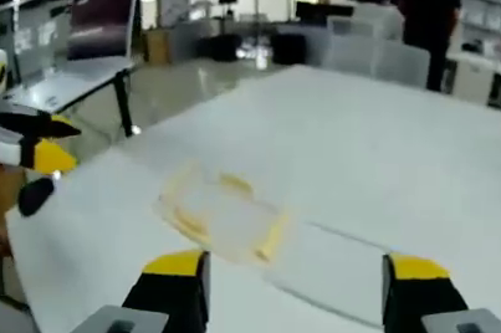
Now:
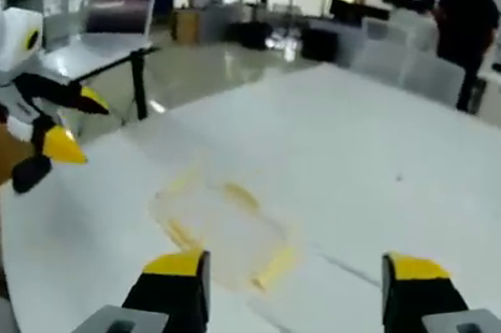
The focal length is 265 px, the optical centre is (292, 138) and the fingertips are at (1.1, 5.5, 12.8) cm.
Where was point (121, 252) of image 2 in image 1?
[133, 249]
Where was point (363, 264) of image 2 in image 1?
[354, 229]
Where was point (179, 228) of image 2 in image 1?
[185, 219]
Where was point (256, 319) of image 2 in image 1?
[261, 283]
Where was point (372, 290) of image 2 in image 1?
[366, 251]
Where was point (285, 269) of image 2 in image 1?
[283, 240]
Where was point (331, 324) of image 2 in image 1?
[331, 282]
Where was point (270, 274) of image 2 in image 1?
[270, 245]
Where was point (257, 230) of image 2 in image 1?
[255, 212]
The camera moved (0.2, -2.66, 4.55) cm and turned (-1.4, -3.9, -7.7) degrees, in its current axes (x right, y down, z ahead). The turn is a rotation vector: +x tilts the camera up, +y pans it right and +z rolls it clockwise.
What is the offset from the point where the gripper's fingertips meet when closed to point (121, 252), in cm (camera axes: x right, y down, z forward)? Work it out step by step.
Same point in image 1: (133, 249)
Lens distortion: too large to triangulate
Estimated depth ≈ 24.4 cm
Right of the camera ≈ -20.3 cm
Down from the camera ≈ 13.6 cm
Offset = (right, down, depth) - fingertips = (-20.3, 13.6, 24.4) - (1.1, 5.5, 12.8) = (-21.4, 8.1, 11.6) cm
If I closed now, would that point be between the fingertips? no
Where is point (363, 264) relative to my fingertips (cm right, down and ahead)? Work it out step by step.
Same point in image 1: (354, 229)
Lens distortion: too large to triangulate
Estimated depth ≈ 28.3 cm
Right of the camera ≈ 8.5 cm
Down from the camera ≈ 15.0 cm
Offset = (right, down, depth) - fingertips = (8.5, 15.0, 28.3) - (1.1, 5.5, 12.8) = (7.4, 9.5, 15.5) cm
If I closed now, would that point be between the fingertips? no
